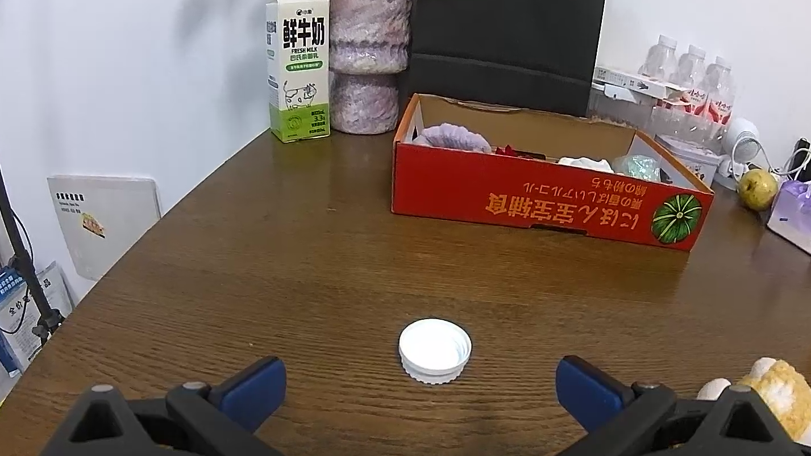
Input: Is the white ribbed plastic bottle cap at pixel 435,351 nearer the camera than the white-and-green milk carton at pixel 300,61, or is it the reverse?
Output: white ribbed plastic bottle cap
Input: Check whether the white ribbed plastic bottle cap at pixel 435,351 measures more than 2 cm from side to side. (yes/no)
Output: Yes.
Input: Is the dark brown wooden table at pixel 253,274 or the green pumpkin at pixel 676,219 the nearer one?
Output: dark brown wooden table
